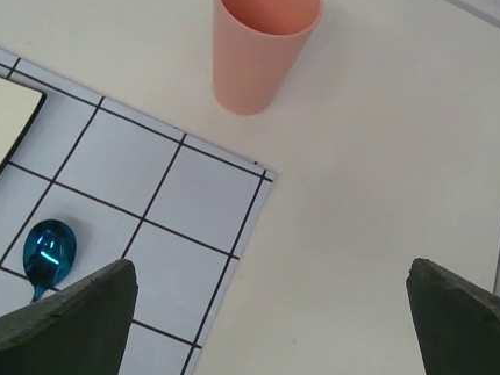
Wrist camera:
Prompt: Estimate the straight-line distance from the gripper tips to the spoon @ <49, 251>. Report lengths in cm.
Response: 25.9cm away.

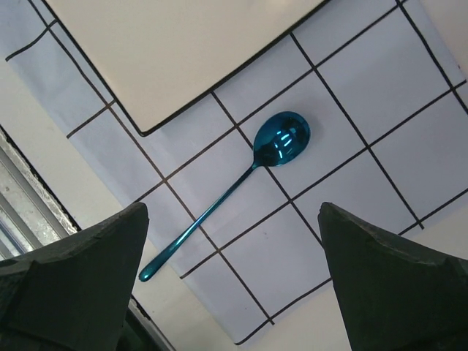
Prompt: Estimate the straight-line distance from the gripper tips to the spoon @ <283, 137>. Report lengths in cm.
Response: 10.2cm away.

